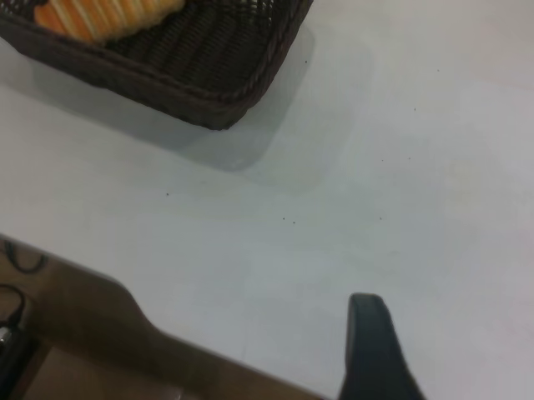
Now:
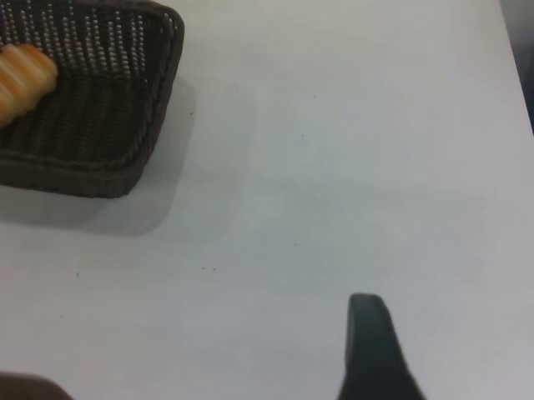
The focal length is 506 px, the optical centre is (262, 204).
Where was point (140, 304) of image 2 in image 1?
[218, 237]
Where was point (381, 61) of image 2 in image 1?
[521, 47]
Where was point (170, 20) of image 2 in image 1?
out of view
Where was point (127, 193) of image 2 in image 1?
[228, 128]
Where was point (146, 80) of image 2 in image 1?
[270, 18]
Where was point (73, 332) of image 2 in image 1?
[153, 247]
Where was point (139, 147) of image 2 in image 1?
[254, 85]
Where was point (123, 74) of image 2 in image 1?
[249, 8]
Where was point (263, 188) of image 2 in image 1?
[361, 154]
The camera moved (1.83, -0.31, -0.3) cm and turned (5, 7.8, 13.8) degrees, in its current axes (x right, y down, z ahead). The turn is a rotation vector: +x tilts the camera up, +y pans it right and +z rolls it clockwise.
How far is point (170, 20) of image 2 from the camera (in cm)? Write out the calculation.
In image 1: out of view, so can't triangulate
Depth by eye ≈ 46.6 cm
